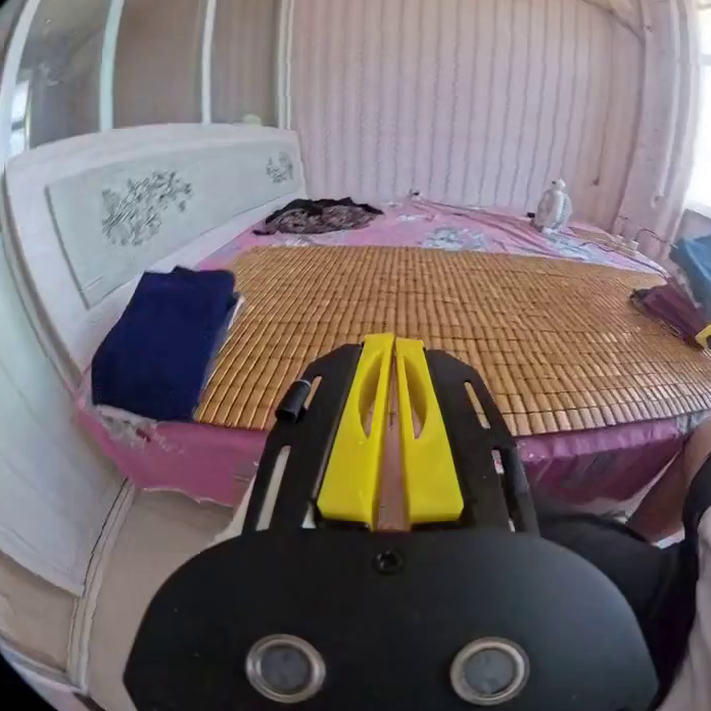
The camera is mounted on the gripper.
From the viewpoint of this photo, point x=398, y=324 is 69.9 cm away.
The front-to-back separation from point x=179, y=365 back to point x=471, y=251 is 59.9 cm.
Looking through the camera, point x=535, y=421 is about 43.9 cm away.
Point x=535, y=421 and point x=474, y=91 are 239.1 cm apart.
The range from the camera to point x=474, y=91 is 145.3 cm.
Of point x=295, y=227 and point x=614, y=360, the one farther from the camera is point x=295, y=227.
